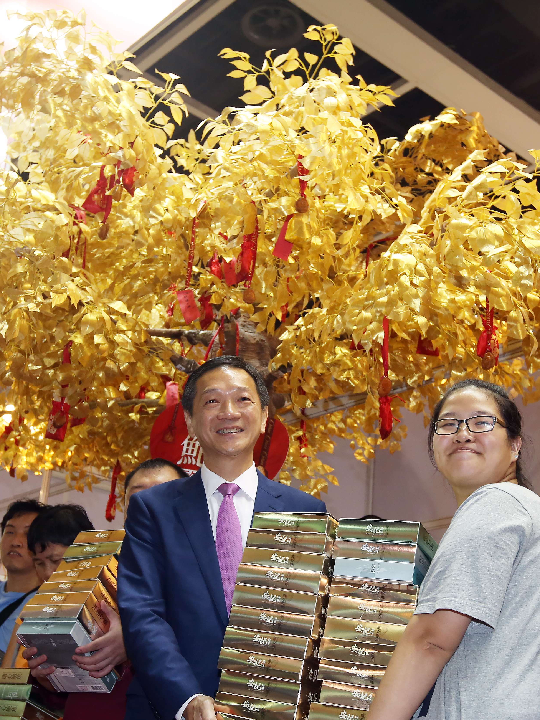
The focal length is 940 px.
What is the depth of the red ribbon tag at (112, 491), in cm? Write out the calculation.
Edge pixels: (118, 461), (108, 521)
True size: about 27.9 cm
Apparent size = sqrt((118 - 108)^2 + (521 - 461)^2) = 61 px
Distance from the camera = focal length * true size / apparent size = 940 * 27.9 / 61 = 429.9 cm
